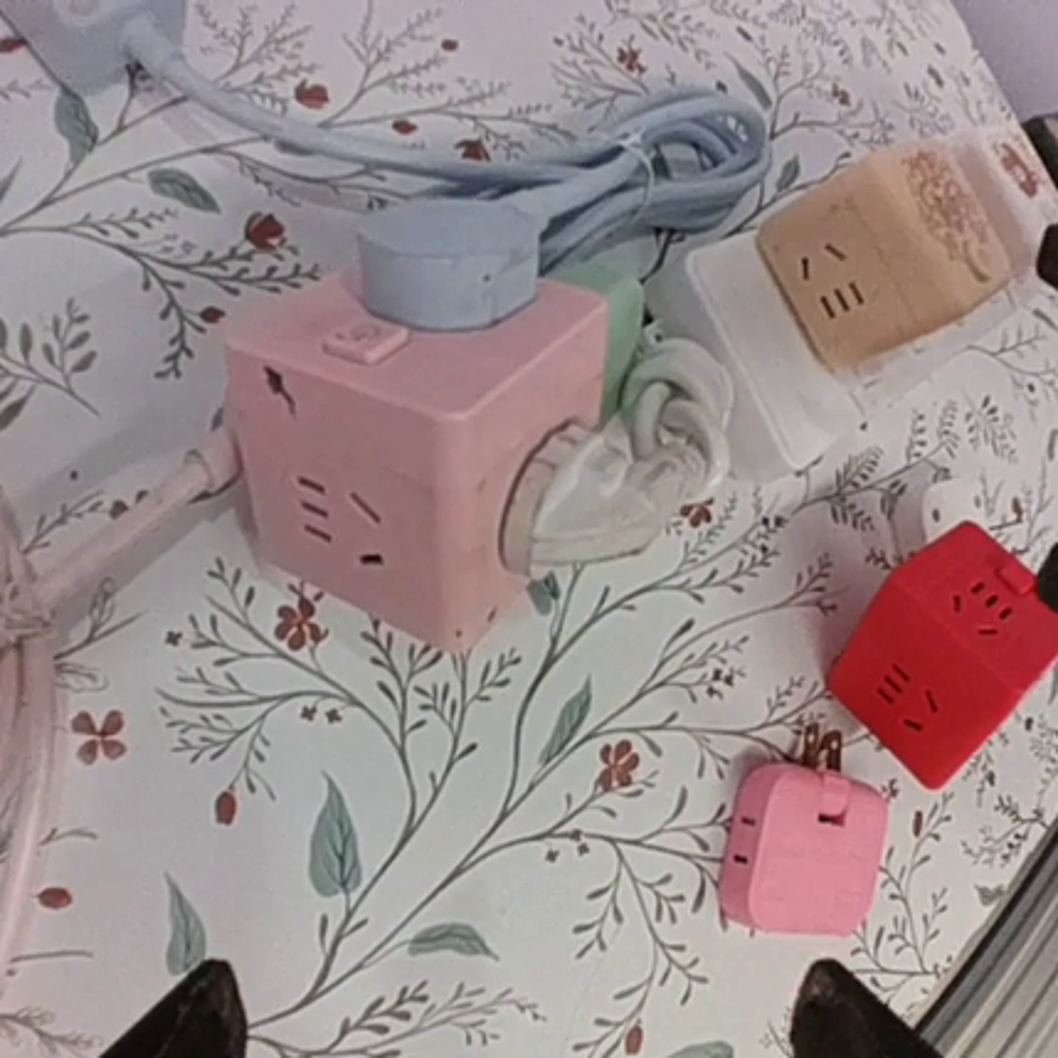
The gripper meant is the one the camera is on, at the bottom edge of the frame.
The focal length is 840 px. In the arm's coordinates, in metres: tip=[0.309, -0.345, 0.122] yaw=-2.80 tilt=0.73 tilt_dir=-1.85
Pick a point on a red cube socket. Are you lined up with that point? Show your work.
Red cube socket: pixel (955, 639)
Where the gripper would land if it went straight down: (296, 847)
Offset right in the image ≈ 0.181 m
Offset up in the image ≈ 0.055 m
Image right, in the arm's axes = (cos(yaw), sin(yaw)) = (cos(-2.80), sin(-2.80)) = (-0.942, -0.335)
Image up, in the arm's axes = (-sin(yaw), cos(yaw)) = (0.335, -0.942)
Move = offset right · image right + offset up · image up = 0.181 · (-0.942, -0.335) + 0.055 · (0.335, -0.942) = (-0.152, -0.112) m
New position = tip + move = (0.309, -0.345) + (-0.152, -0.112) = (0.157, -0.457) m
Distance to move = √((-0.152)² + (-0.112)²) = 0.189 m
Lined up (within 0.02 m)? 0.189 ≥ 0.02, so no
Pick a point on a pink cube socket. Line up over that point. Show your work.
Pink cube socket: pixel (390, 437)
Where the gripper would land if it went straight down: (296, 847)
Offset right in the image ≈ -0.002 m
Offset up in the image ≈ 0.084 m
Image right, in the arm's axes = (cos(yaw), sin(yaw)) = (cos(-2.80), sin(-2.80)) = (-0.942, -0.335)
Image up, in the arm's axes = (-sin(yaw), cos(yaw)) = (0.335, -0.942)
Move = offset right · image right + offset up · image up = -0.002 · (-0.942, -0.335) + 0.084 · (0.335, -0.942) = (0.030, -0.078) m
New position = tip + move = (0.309, -0.345) + (0.030, -0.078) = (0.339, -0.423) m
Distance to move = √(0.030² + (-0.078)²) = 0.084 m
Lined up before the move (within 0.02 m)? 0.084 ≥ 0.02, so no
